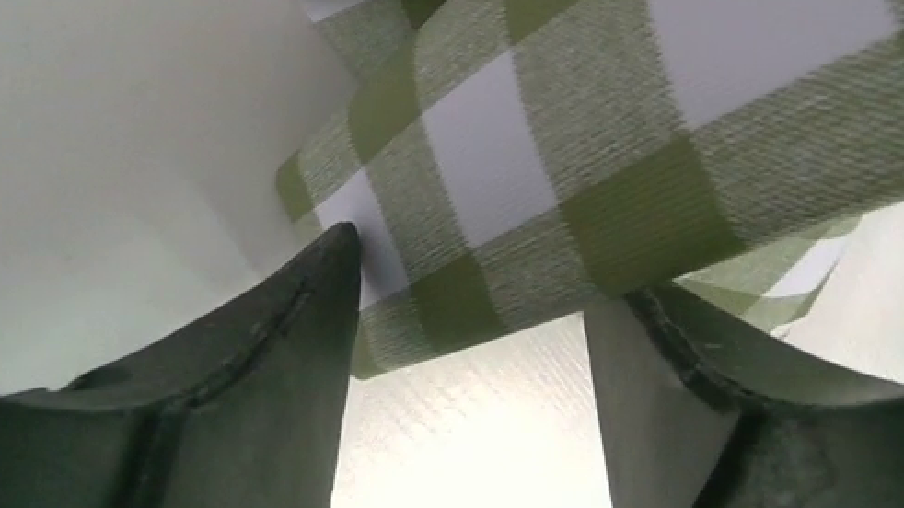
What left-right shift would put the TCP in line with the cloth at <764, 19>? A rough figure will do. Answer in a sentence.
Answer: With respect to the gripper tips, the lateral displacement of the cloth at <764, 19> is 4 cm right.
